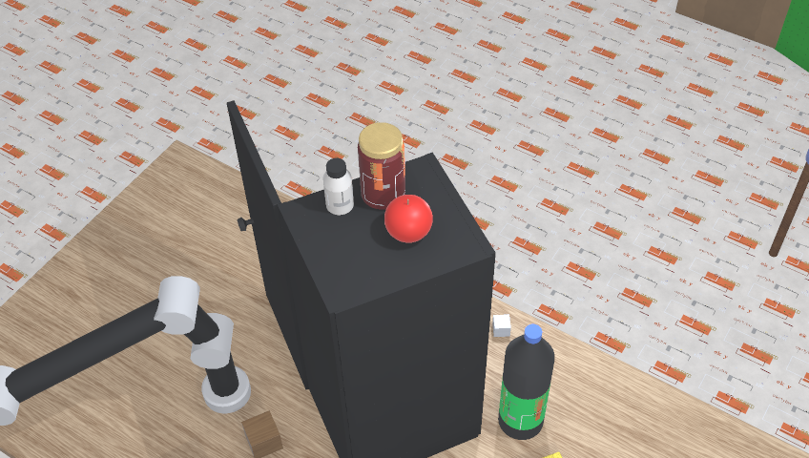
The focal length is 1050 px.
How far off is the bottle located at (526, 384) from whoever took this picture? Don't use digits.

one hundred eighty-five centimetres

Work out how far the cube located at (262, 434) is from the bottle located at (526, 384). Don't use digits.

fifty-one centimetres

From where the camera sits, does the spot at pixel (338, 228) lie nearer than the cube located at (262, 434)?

yes

